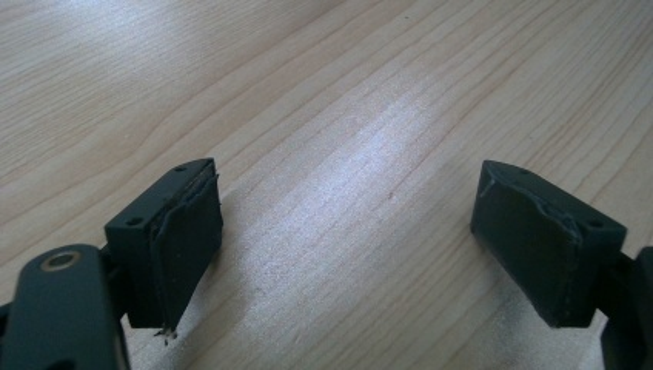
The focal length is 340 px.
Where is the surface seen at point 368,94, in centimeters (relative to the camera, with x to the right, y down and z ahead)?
(1.6, -3.4, 12.5)

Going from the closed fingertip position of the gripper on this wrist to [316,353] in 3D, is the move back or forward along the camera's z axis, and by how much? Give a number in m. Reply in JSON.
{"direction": "back", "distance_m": 0.023}

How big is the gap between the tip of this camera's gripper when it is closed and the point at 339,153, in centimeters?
1.4

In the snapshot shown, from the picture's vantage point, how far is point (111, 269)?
6.2 centimetres

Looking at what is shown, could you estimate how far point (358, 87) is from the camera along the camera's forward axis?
0.13 m

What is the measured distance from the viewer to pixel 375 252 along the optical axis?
0.10 meters

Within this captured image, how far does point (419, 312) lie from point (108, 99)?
12.9 centimetres

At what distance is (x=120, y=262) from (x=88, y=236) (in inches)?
2.05

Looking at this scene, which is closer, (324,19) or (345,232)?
(345,232)

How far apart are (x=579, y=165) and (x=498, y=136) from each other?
0.093ft

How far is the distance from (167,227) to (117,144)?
68 mm

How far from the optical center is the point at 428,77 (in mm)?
129

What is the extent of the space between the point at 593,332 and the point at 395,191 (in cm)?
6.6

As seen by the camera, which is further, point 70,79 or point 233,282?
point 70,79

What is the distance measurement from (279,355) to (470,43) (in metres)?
0.14

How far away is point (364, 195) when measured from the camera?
10.8 cm

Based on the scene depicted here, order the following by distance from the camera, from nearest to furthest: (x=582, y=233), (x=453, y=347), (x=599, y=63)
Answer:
(x=582, y=233), (x=453, y=347), (x=599, y=63)

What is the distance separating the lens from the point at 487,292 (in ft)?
0.31

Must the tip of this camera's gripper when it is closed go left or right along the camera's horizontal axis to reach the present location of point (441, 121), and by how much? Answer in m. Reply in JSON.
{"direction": "right", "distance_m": 0.032}

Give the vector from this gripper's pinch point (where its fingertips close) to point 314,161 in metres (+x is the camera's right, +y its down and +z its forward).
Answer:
(-0.014, -0.010, 0.001)

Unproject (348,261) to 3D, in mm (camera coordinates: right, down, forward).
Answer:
(7, 22, 99)

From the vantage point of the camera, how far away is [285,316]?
92 mm

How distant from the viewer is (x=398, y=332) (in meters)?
0.09

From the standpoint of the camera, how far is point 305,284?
0.314ft

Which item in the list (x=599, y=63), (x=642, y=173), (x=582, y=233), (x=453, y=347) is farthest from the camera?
(x=599, y=63)

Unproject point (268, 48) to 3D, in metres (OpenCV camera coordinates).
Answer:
(-0.023, -0.055, 0.134)

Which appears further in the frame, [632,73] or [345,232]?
[632,73]
